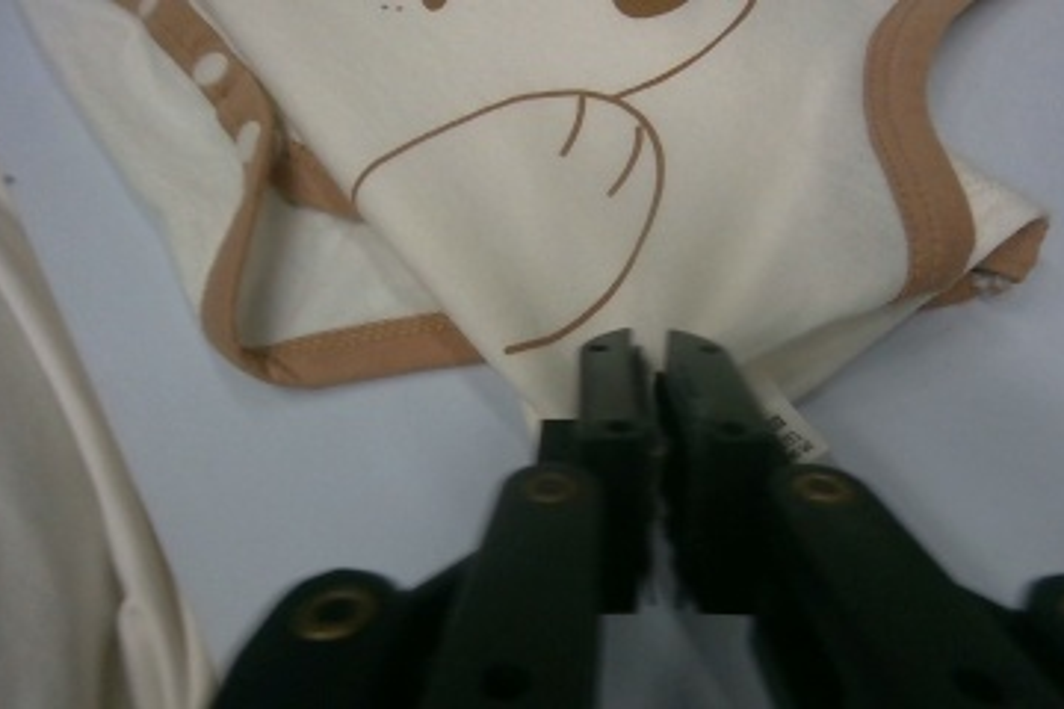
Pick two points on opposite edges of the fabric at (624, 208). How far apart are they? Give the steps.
True size ≈ 17.3 cm
Endpoints: (158, 208), (1035, 208)
Size in the image = 1035 − 158 = 877 px
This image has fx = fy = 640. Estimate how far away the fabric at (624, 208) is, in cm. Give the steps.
Depth = focal length × true size ÷ size in the image = 640 × 17.3 ÷ 877 = 12.6 cm
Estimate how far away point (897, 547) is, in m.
0.06
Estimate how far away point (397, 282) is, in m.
0.13
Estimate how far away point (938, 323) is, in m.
0.12
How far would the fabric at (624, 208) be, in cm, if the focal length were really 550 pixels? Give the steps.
Depth = focal length × true size ÷ size in the image = 550 × 17.3 ÷ 877 = 10.8 cm
